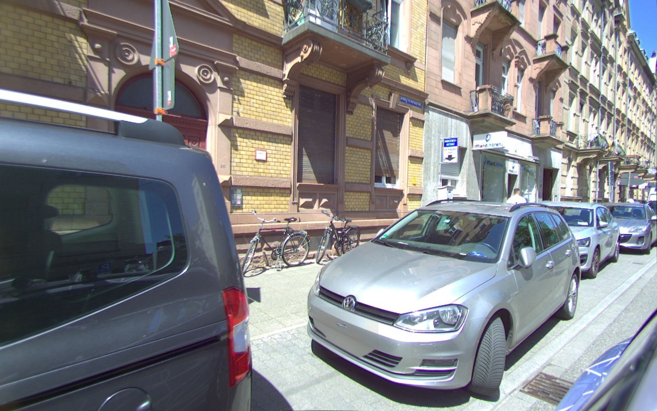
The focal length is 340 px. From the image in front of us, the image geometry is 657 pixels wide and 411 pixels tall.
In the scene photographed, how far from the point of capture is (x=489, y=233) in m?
3.02

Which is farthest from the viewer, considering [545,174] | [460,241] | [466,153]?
[545,174]

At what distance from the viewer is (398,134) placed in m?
9.44

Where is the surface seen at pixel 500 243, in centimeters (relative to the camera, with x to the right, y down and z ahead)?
(231, 53, 446)

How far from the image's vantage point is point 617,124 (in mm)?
27286

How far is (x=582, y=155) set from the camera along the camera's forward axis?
67.2 ft

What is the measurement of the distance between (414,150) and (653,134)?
47505 millimetres

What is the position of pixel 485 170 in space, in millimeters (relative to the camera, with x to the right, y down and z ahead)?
(6816, -1262, 14319)

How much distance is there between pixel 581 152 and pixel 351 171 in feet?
63.3

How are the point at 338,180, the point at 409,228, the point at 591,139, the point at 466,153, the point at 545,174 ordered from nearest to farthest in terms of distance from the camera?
the point at 409,228 → the point at 338,180 → the point at 466,153 → the point at 545,174 → the point at 591,139

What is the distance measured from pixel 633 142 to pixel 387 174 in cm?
3672

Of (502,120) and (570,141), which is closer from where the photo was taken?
(502,120)

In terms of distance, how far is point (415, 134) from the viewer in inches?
392

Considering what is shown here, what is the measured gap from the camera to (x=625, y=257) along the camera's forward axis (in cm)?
898

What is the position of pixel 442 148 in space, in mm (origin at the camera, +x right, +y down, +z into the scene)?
(3422, -1479, 9836)

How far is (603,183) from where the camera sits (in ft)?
82.9

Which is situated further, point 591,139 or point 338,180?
point 591,139

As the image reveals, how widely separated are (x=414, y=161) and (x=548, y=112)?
9.13 m

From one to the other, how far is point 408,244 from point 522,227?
1425 mm

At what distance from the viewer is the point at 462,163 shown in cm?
1173

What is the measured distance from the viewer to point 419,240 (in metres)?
4.53

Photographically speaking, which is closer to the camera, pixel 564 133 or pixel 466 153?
pixel 466 153

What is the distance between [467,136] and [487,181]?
3305 millimetres
